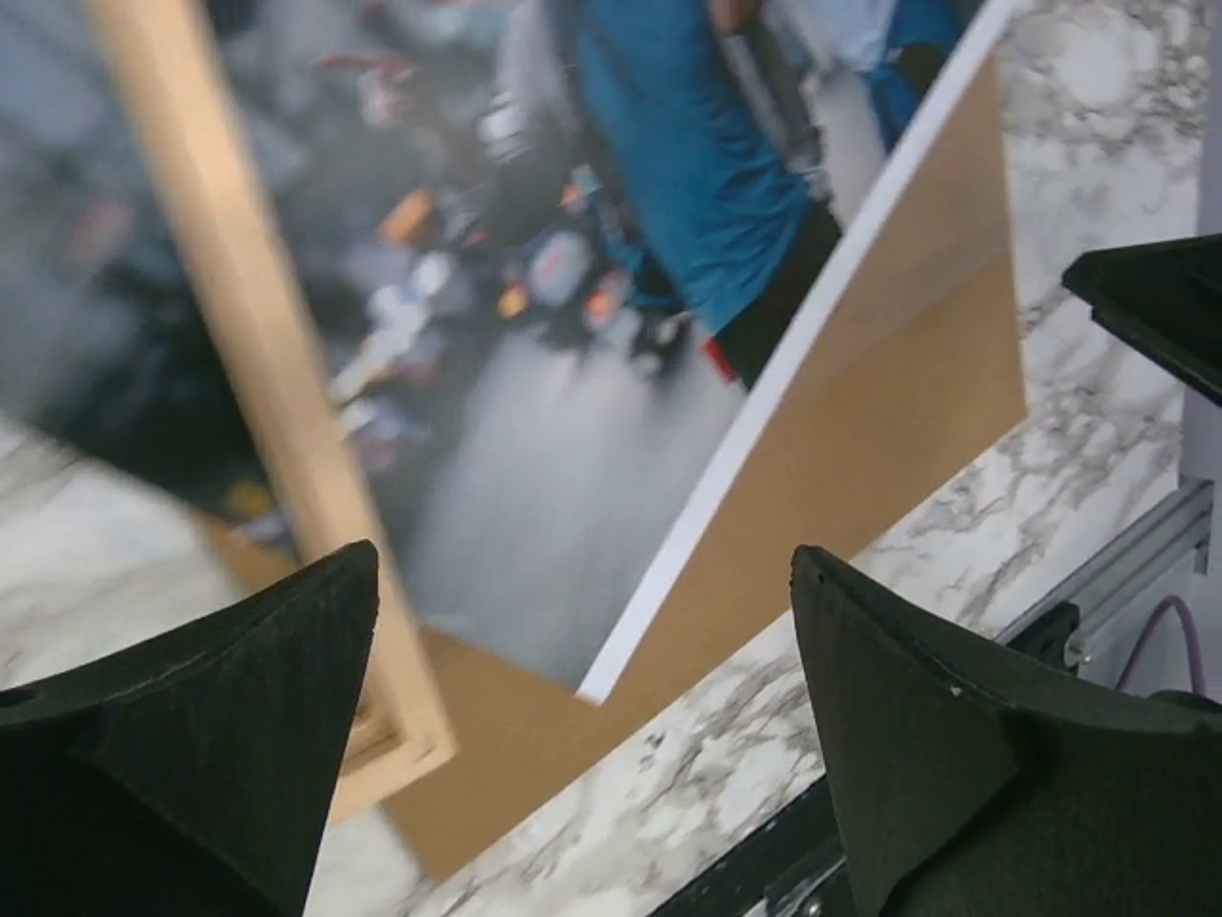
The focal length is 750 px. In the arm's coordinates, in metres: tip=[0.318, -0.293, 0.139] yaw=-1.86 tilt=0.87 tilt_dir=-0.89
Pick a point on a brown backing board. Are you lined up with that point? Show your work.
Brown backing board: pixel (905, 390)
Going straight down, the gripper lands at: (396, 469)
Gap right in the picture ≈ 0.263 m
Gap up in the picture ≈ 0.014 m
Picture right, in the arm's axes = (cos(yaw), sin(yaw)) = (cos(-1.86), sin(-1.86)) = (-0.285, -0.958)
Picture up, in the arm's axes = (-sin(yaw), cos(yaw)) = (0.958, -0.285)
Move = gap right * picture right + gap up * picture up = 0.263 * (-0.285, -0.958) + 0.014 * (0.958, -0.285) = (-0.062, -0.256) m
Target = tip + move = (0.318, -0.293) + (-0.062, -0.256) = (0.256, -0.549) m
Distance to move = sqrt((-0.062)^2 + (-0.256)^2) = 0.263 m
Lined up (within 0.02 m)? 0.263 >= 0.02, so no
